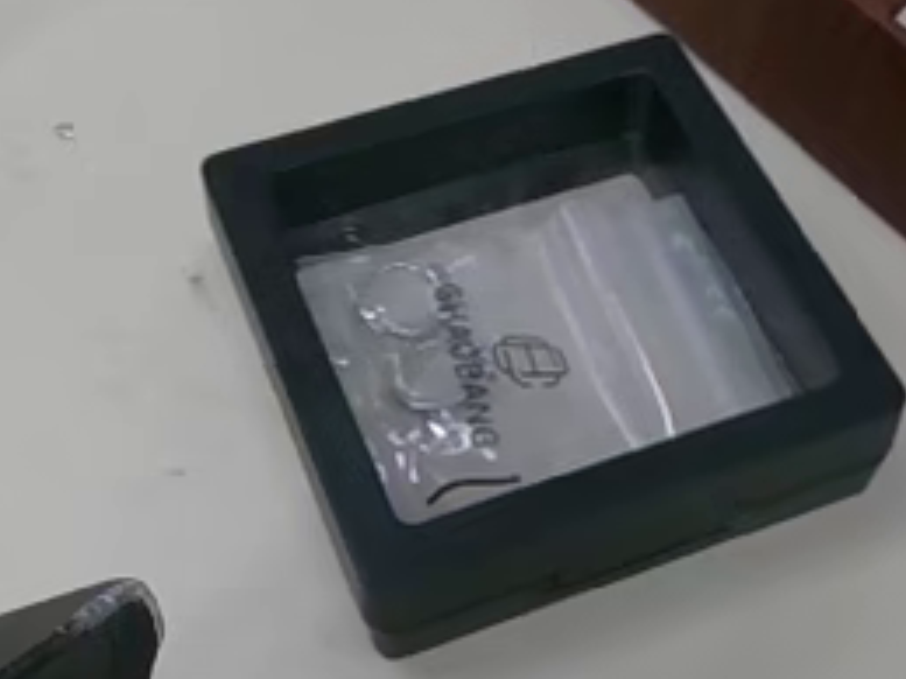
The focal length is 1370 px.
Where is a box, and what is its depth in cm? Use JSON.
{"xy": [477, 505], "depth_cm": 15.2}
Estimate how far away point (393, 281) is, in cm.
18.3
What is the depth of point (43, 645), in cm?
8.2
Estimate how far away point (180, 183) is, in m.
0.192
